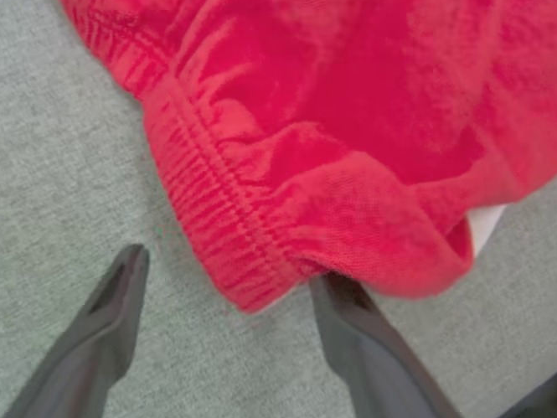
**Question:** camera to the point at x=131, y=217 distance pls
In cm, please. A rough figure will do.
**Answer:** 11 cm.

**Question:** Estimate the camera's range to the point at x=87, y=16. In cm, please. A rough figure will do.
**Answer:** 12 cm.

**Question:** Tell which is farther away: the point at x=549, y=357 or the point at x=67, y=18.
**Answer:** The point at x=549, y=357.

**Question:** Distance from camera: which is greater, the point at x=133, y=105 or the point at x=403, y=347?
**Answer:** The point at x=133, y=105.

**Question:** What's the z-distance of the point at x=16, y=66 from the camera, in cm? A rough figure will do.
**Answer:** 12 cm.

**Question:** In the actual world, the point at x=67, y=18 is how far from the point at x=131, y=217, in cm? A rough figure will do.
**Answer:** 7 cm.

